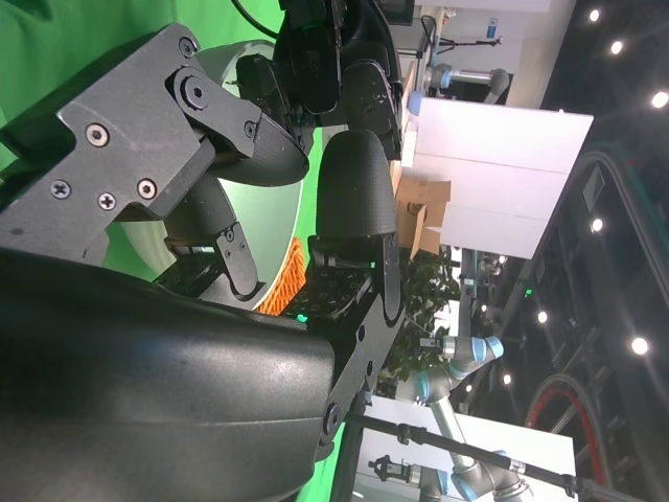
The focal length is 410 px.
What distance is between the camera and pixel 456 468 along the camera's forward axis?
1.57 m

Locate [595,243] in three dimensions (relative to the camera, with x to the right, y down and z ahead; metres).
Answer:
(2.708, -0.069, 4.266)

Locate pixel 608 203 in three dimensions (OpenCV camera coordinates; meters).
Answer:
(2.771, -0.475, 4.140)

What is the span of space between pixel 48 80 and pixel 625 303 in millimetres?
4412

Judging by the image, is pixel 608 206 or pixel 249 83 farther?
pixel 608 206

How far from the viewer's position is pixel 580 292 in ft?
14.44

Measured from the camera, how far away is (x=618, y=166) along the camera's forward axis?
384.5cm

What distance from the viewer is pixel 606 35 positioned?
4659mm

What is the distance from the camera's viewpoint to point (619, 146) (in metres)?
4.11

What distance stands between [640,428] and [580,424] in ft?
3.19

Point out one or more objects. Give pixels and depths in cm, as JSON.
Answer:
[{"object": "bowl", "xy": [260, 214], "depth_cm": 40.1}]

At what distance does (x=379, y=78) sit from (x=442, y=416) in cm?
159.9

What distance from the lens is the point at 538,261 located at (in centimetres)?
518.4

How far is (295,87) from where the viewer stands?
0.814 feet

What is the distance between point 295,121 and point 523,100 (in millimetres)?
5847

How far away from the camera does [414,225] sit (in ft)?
7.81

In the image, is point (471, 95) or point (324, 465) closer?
point (324, 465)

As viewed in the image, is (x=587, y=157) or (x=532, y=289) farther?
(x=532, y=289)
